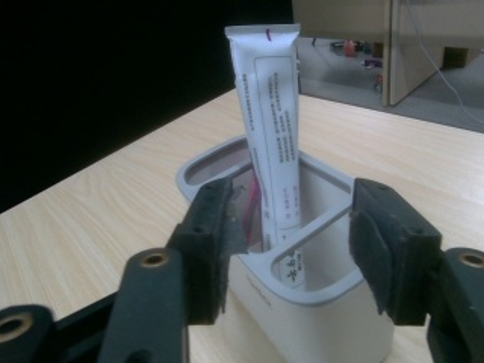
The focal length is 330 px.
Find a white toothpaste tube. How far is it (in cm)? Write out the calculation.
Position in the image: (262, 43)
Opposite edges: (262, 26), (264, 245)
Apparent span = sqrt((264 - 262)^2 + (245 - 26)^2) = 219 px
Actual span: about 14.0 cm
Depth = focal length * actual span / apparent span = 330 * 14.0 / 219 = 21.1 cm
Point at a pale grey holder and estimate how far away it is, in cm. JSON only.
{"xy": [322, 324], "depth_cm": 13.3}
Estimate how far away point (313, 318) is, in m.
0.132
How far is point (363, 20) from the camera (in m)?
1.661
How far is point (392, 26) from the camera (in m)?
1.557
